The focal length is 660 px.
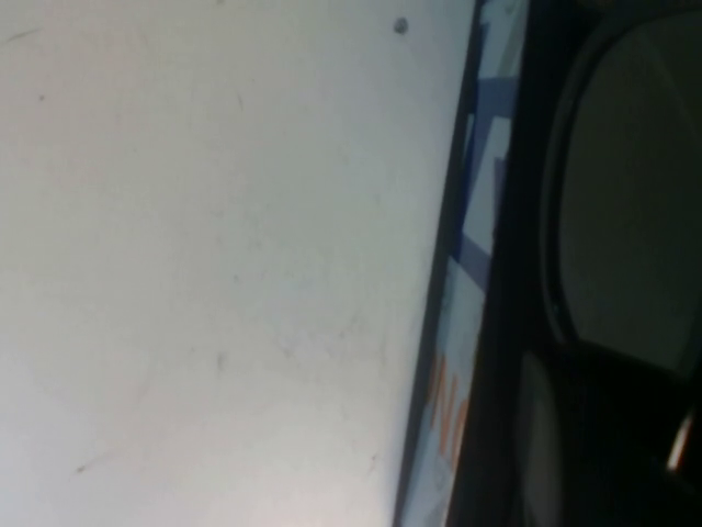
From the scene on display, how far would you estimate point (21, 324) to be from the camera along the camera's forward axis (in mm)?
160

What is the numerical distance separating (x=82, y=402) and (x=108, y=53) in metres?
0.083

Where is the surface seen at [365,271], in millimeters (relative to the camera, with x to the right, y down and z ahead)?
(4, -1, 161)

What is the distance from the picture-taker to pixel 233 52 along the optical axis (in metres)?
0.148

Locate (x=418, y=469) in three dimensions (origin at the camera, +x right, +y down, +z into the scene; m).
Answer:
(0.018, 0.048, 0.169)

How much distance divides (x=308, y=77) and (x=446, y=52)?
0.102 feet

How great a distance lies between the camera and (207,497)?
0.571 ft

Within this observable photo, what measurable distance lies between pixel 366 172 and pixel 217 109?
37 mm

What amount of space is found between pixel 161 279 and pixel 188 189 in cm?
2.3

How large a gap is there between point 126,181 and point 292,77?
45 mm

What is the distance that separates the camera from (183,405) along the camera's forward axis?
0.168 metres

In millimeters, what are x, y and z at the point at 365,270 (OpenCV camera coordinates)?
(4, -2, 161)

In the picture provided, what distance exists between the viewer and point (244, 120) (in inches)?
5.96

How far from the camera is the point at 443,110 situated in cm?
15.2

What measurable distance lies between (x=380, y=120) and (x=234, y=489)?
101mm

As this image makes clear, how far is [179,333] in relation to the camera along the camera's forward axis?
16.3 cm

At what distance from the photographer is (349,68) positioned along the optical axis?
0.149 metres

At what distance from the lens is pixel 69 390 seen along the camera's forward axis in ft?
0.541
